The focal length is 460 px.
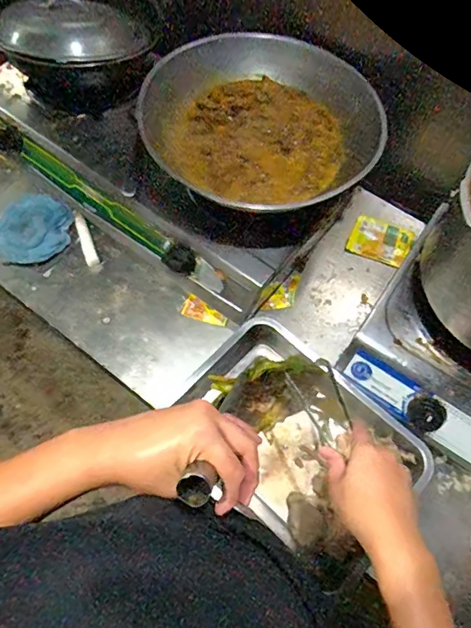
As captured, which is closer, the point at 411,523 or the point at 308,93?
the point at 411,523

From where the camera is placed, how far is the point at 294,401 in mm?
702

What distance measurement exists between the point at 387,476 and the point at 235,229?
453 millimetres

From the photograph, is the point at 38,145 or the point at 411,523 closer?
the point at 411,523

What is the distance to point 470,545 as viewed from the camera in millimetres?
643

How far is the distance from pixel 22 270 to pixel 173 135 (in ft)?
1.178

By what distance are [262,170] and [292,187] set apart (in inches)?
2.19

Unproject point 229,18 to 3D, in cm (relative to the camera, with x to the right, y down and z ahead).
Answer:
(-1.1, -56.5, 88.2)

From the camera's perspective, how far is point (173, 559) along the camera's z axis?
0.292 meters

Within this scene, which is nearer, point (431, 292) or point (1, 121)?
point (431, 292)

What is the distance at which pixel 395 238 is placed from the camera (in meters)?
0.878

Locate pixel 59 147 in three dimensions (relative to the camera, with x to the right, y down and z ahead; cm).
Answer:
(-31.7, -30.1, 83.2)

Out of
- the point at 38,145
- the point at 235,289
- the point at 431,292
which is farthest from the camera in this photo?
the point at 38,145

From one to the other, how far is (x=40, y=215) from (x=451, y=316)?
0.721 meters

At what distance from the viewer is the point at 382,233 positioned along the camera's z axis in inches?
34.82

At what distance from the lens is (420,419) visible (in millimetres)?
678

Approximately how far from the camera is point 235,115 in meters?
0.795

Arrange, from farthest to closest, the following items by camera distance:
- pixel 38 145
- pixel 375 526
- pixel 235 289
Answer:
pixel 38 145
pixel 235 289
pixel 375 526

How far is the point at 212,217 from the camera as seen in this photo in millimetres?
741

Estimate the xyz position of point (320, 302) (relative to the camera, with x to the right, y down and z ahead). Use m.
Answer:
(0.150, -0.021, 0.820)

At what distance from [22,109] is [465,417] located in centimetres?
95.3

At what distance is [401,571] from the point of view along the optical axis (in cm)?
36.6

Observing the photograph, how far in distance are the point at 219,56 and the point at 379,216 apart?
415 mm
